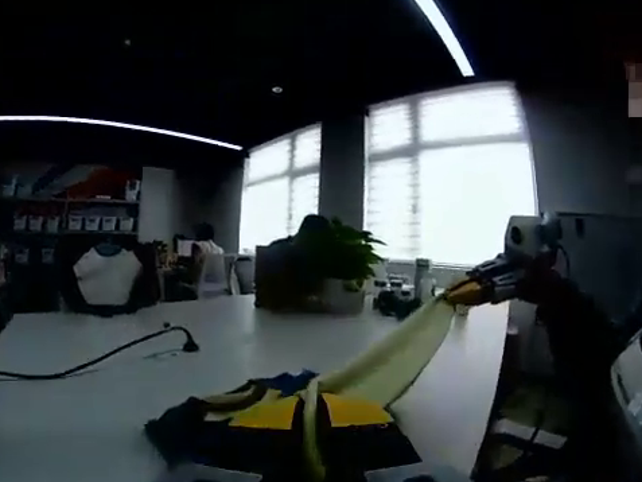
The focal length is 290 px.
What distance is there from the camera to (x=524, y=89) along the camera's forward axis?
1832mm

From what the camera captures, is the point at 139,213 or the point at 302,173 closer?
the point at 302,173

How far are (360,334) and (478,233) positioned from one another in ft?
6.497

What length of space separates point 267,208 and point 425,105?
2.657 meters

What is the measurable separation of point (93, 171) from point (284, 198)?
3.639m

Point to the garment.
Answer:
[404, 364]

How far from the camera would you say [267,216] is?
4181mm

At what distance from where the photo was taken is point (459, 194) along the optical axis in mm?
2371

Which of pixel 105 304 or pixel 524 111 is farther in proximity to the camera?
pixel 524 111

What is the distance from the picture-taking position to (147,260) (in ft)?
3.549

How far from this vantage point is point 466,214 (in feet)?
7.629

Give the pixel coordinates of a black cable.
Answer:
(90, 361)

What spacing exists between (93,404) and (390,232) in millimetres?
2783

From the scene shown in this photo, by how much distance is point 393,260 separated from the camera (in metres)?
2.753

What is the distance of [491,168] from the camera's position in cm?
215.7

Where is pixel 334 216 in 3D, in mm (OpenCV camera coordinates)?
(155, -288, 3256)

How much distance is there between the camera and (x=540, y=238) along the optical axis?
11.59 inches

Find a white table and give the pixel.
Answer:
(76, 408)

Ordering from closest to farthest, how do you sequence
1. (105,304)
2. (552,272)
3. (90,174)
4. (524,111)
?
(552,272) < (105,304) < (524,111) < (90,174)

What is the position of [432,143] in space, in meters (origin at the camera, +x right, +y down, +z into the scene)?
(1.103, -0.988, 2.548)

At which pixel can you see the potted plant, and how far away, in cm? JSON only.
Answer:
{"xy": [338, 257], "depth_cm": 108.6}
